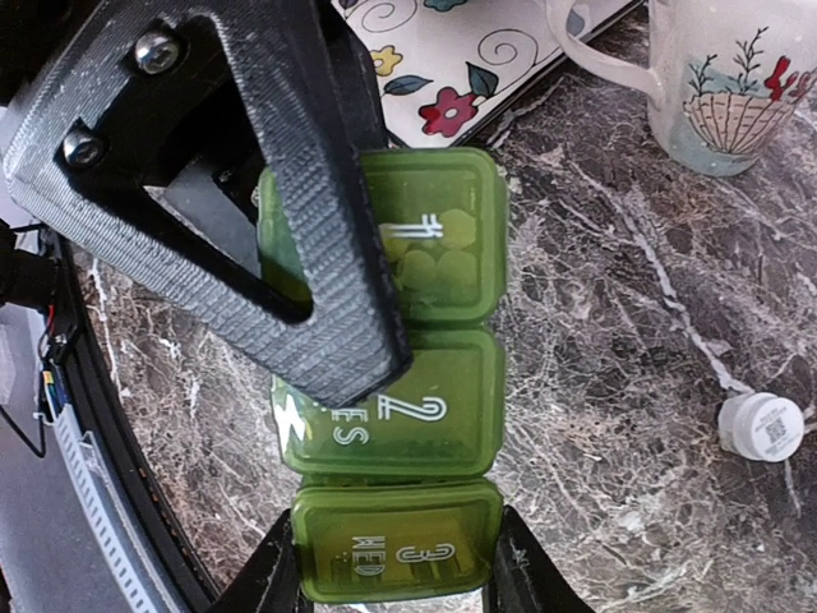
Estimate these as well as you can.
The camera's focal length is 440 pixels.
- Which side of the frame, left or right, holds the floral mug at column 733, row 63?
- Right.
- To push the floral mug at column 733, row 63 aside, should the gripper travel along the left or right part of the frame?
- Right.
